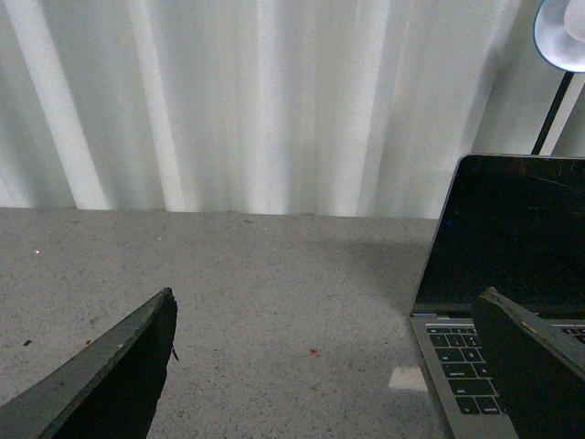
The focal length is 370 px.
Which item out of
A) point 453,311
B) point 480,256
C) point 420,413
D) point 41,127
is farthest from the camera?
point 41,127

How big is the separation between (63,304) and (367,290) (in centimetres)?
37.5

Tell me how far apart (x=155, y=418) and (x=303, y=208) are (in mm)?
406

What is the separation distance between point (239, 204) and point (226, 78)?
208mm

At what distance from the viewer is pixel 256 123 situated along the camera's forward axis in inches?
21.45

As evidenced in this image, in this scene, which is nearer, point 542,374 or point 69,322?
point 542,374

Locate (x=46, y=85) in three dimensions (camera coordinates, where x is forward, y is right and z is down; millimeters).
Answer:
(514, -350, -198)

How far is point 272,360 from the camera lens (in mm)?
377

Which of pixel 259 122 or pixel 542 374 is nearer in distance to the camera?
pixel 542 374

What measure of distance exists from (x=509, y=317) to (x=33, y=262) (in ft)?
1.890

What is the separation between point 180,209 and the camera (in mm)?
624

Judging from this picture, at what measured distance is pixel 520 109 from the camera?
21.97 inches

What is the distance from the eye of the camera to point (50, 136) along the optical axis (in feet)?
1.890

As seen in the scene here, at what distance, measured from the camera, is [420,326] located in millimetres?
419

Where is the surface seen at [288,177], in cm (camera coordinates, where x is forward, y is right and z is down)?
(60.0, -0.7, -7.7)

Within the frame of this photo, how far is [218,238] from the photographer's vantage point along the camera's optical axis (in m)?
0.565

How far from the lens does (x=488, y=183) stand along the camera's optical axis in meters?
0.330
